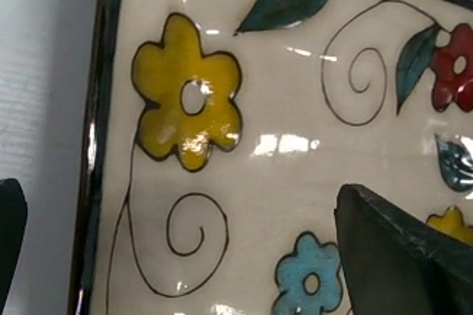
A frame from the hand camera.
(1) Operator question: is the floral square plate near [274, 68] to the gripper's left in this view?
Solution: No.
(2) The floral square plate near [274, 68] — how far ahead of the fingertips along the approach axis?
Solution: About 65 mm.
